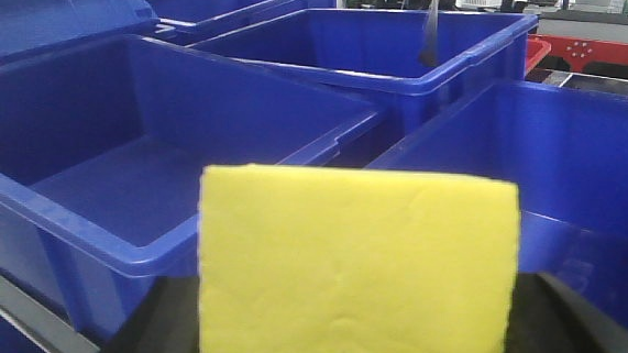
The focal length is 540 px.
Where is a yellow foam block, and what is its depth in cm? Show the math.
Pixel: (356, 290)
Endpoints: (199, 304), (509, 308)
Apparent size = √((509 − 199)² + (308 − 304)²) = 310 px
Physical size ≈ 5.2 cm
Depth = focal length × physical size / apparent size = 540 × 5.2 / 310 = 9.1 cm
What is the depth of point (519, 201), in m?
0.71
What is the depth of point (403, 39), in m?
0.96
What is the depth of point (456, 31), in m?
0.89
